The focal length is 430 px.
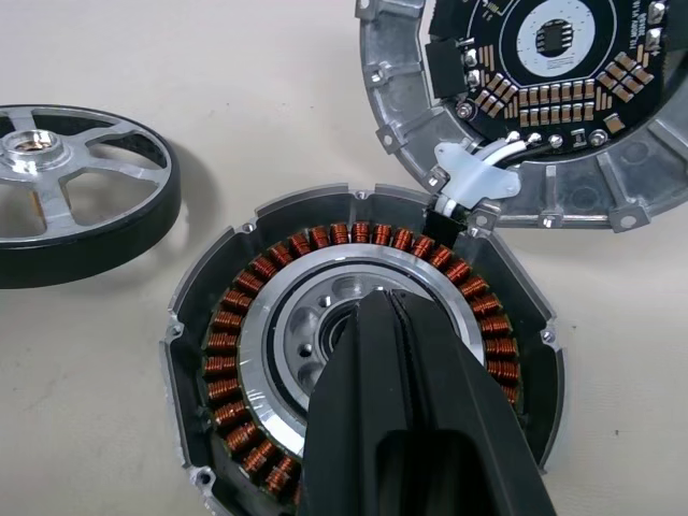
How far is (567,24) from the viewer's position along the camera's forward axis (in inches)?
3.70

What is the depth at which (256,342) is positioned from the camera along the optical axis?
107 mm

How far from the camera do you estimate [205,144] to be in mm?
178

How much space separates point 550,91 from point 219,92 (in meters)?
0.149

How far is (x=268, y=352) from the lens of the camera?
10.6cm

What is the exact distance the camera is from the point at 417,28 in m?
0.108

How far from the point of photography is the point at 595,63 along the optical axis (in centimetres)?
9.4

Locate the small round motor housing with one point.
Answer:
(253, 419)

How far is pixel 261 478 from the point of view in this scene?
0.092m

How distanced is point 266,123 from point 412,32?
93 mm

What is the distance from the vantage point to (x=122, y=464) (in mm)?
110

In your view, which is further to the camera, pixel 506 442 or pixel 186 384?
pixel 186 384

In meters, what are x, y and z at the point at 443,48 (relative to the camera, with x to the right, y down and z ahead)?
(0.026, -0.053, 0.108)

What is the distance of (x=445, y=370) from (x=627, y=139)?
0.231 ft

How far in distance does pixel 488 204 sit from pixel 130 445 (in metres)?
0.116

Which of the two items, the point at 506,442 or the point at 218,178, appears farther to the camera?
the point at 218,178

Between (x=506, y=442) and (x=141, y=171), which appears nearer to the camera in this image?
(x=506, y=442)

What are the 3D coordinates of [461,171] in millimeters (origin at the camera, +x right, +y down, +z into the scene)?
(32, -23, 114)
